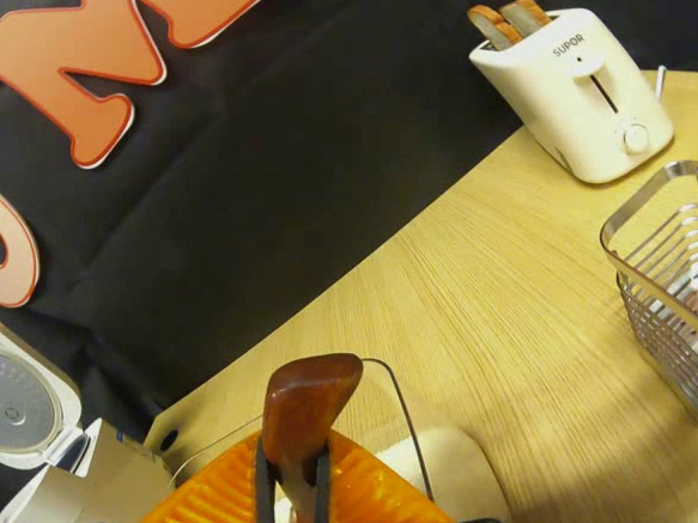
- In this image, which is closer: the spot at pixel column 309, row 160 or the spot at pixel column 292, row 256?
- The spot at pixel column 309, row 160.
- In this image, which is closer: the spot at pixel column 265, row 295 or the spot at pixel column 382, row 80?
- The spot at pixel column 382, row 80.
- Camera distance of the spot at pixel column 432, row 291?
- ~15.6 in.
